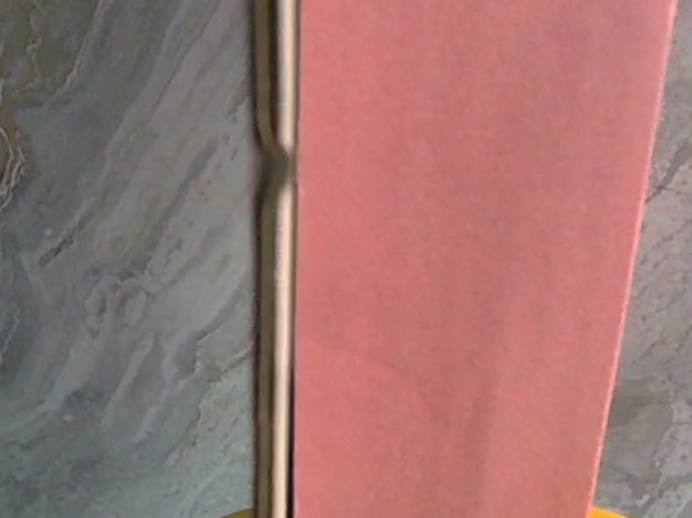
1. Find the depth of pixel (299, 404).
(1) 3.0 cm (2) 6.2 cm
(2)
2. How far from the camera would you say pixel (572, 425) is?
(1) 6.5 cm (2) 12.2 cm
(1)
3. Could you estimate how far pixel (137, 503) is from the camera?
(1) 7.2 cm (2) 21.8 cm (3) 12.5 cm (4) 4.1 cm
(2)
